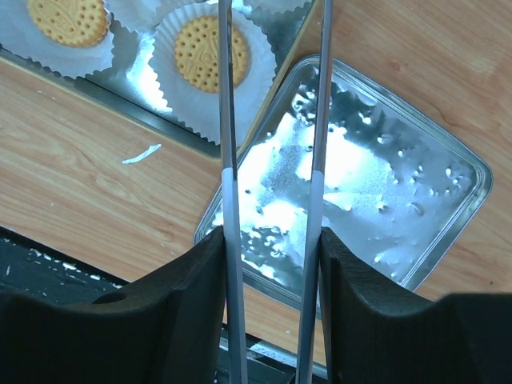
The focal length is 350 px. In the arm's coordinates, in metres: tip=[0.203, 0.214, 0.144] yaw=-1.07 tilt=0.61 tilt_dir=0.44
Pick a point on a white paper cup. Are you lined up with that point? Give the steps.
White paper cup: pixel (73, 62)
Where the gripper would land if it went straight down: (274, 173)
Error right in the picture ≈ -0.136 m
Error up in the picture ≈ 0.081 m
Picture right, in the arm's axes = (cos(yaw), sin(yaw)) = (cos(-1.07), sin(-1.07)) = (0.480, -0.877)
Picture up, in the arm's axes = (-sin(yaw), cos(yaw)) = (0.877, 0.480)
Move = error right * picture right + error up * picture up = -0.136 * (0.480, -0.877) + 0.081 * (0.877, 0.480) = (0.006, 0.158) m
Target = tip + move = (0.203, 0.214) + (0.006, 0.158) = (0.209, 0.372) m
Length of the move = sqrt(0.006^2 + 0.158^2) = 0.158 m
Lined up (within 0.02 m)? 0.158 >= 0.02, so no
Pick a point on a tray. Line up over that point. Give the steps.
Tray: pixel (407, 190)
Where the gripper would land if it went straight down: (274, 173)
Error right in the picture ≈ 0.107 m
Error up in the picture ≈ -0.015 m
Picture right, in the arm's axes = (cos(yaw), sin(yaw)) = (cos(-1.07), sin(-1.07)) = (0.480, -0.877)
Picture up, in the arm's axes = (-sin(yaw), cos(yaw)) = (0.877, 0.480)
Move = error right * picture right + error up * picture up = 0.107 * (0.480, -0.877) + (-0.015) * (0.877, 0.480) = (0.038, -0.101) m
Target = tip + move = (0.203, 0.214) + (0.038, -0.101) = (0.241, 0.113) m
Length of the move = sqrt(0.038^2 + (-0.101)^2) = 0.108 m
Already lined up (within 0.02 m)? 0.108 >= 0.02, so no
